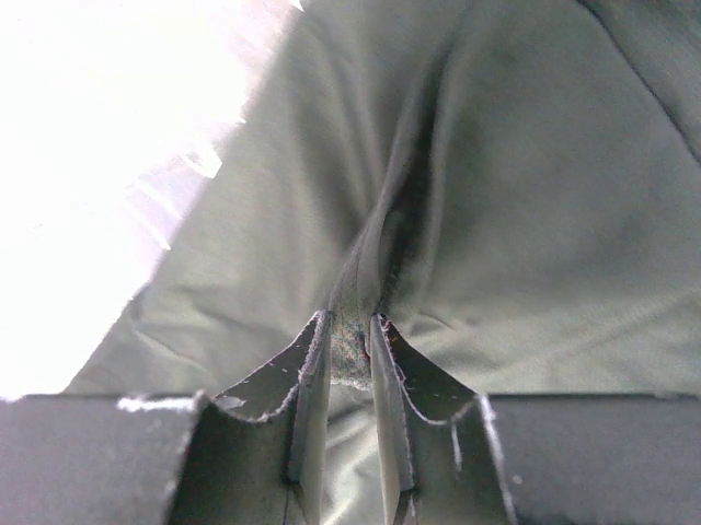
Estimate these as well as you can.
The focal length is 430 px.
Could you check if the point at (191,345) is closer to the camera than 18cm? no
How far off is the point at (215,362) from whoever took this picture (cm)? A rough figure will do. Roughly 27cm.
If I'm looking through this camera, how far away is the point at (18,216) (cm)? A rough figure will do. That's 30cm.
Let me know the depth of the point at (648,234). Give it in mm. Close to 125mm.
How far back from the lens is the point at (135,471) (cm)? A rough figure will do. 3cm.
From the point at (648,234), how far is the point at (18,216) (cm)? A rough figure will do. Estimated: 36cm.
